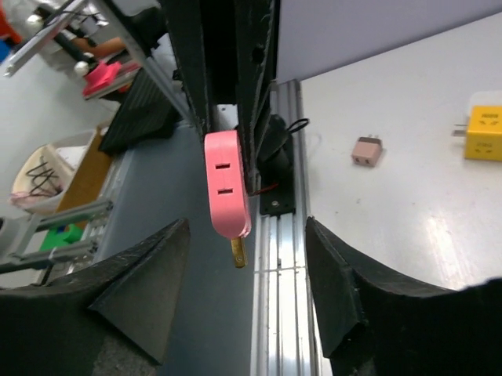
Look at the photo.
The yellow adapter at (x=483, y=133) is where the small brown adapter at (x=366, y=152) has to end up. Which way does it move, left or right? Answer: right
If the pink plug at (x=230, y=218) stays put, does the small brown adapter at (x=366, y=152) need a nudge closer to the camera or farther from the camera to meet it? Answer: closer
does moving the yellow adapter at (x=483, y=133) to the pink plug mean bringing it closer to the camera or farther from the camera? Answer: closer
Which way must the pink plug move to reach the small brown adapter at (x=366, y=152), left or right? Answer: right
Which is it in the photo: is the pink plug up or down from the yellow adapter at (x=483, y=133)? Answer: down
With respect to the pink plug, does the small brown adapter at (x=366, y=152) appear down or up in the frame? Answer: up
